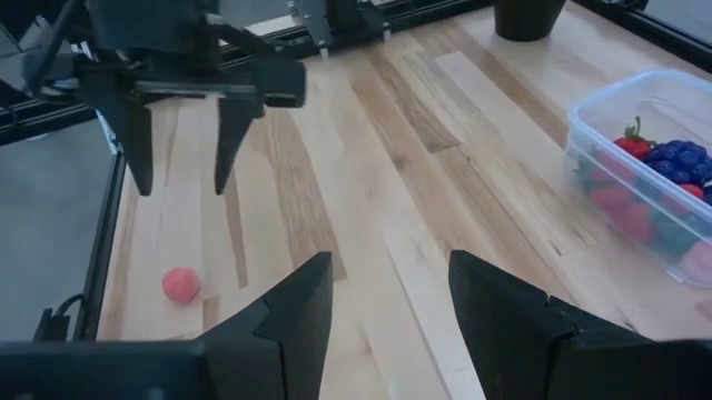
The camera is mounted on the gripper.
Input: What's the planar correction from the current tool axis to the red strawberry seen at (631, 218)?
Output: 8.5 inches right, 2.4 inches down
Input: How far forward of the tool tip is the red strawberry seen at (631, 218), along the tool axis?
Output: 7.0 inches
